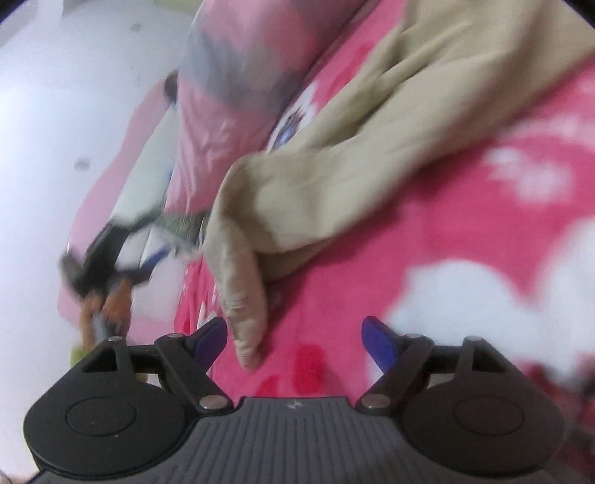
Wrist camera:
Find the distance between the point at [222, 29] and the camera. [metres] 0.386 metres.
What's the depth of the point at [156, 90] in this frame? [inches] 45.2 inches.
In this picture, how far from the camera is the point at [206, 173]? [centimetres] 60.7 centimetres.
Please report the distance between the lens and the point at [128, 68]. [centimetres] 114.3 centimetres.
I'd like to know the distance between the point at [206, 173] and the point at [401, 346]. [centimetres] 61.2 centimetres.
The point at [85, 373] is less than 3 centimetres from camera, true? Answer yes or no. No.
